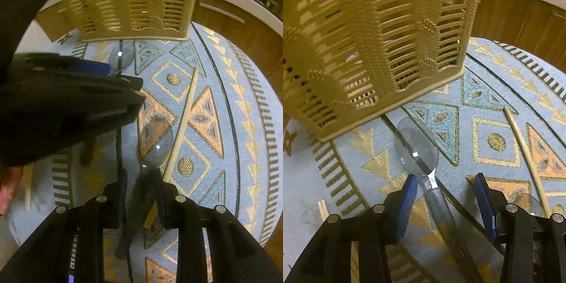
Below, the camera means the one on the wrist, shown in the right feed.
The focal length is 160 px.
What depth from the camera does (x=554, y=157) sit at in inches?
4.90

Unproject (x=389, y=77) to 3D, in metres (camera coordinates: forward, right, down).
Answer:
(0.120, -0.030, -0.051)

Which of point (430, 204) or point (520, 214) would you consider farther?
point (430, 204)

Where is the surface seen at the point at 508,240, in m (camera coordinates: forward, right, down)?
(0.057, 0.038, 0.048)

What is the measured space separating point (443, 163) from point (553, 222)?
9.5 cm

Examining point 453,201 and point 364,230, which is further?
point 453,201

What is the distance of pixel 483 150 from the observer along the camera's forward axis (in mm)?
133

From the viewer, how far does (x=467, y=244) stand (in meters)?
0.104

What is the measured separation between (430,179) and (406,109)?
0.231 ft

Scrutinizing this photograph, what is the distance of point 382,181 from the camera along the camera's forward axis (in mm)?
128

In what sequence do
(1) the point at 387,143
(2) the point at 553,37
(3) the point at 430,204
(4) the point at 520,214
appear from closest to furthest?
(4) the point at 520,214 < (3) the point at 430,204 < (1) the point at 387,143 < (2) the point at 553,37

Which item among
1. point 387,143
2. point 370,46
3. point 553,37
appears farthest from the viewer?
point 553,37

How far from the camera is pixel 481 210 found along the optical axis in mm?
91

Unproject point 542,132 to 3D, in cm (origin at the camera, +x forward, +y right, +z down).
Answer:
(13.6, 12.5, -0.9)

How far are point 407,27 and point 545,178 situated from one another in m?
0.173

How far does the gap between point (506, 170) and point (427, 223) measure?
8.1 centimetres

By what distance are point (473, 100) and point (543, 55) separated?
0.769 meters

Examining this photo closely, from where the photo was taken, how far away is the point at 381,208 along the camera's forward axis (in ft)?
0.273

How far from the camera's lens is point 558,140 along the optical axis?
0.430ft

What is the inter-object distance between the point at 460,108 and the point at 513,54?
13.6cm

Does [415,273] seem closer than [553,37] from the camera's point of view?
Yes

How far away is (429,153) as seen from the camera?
0.440ft

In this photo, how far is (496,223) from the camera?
66 millimetres
